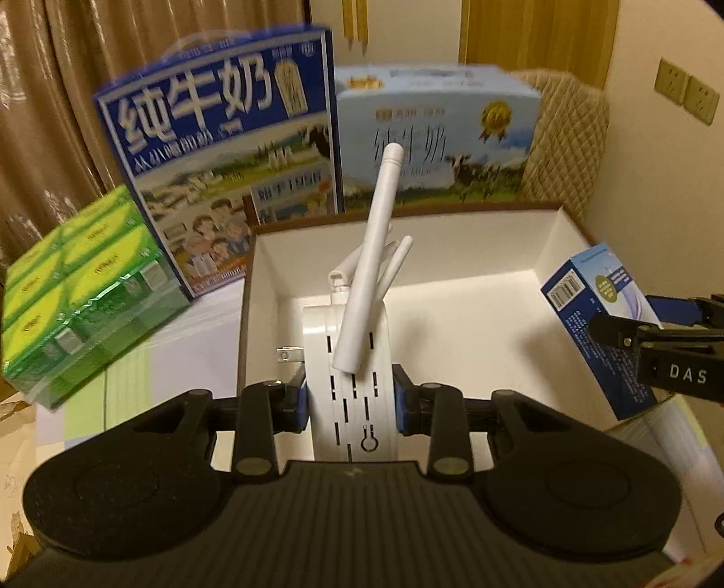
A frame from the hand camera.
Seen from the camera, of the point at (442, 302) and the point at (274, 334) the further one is the point at (442, 302).
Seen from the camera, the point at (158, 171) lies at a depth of 9.7 inches.
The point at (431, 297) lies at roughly 14.5 inches from the camera.
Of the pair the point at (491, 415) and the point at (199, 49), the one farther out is the point at (199, 49).
